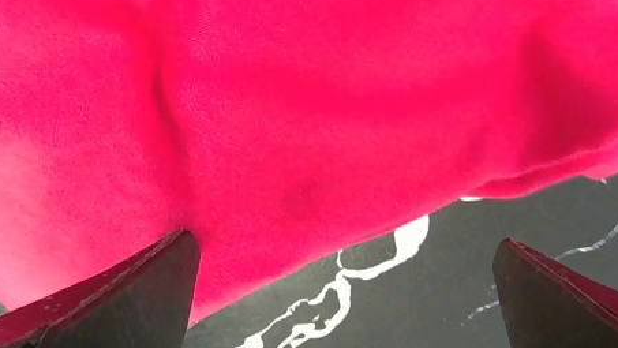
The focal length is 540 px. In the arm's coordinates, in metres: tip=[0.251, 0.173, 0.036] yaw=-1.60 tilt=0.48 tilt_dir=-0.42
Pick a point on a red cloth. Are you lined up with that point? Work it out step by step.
Red cloth: pixel (273, 52)
Going straight down, the gripper lands at: (337, 244)
Error right in the image ≈ -0.015 m
Error up in the image ≈ 0.055 m
Image right, in the arm's axes = (cos(yaw), sin(yaw)) = (cos(-1.60), sin(-1.60)) = (-0.029, -1.000)
Image up, in the arm's axes = (-sin(yaw), cos(yaw)) = (1.000, -0.029)
Move = error right × image right + error up × image up = -0.015 × (-0.029, -1.000) + 0.055 × (1.000, -0.029) = (0.055, 0.013) m
Target = tip + move = (0.251, 0.173) + (0.055, 0.013) = (0.306, 0.186) m
Distance to move = √(0.055² + 0.013²) = 0.057 m
Lined up (within 0.02 m)? 0.057 ≥ 0.02, so no
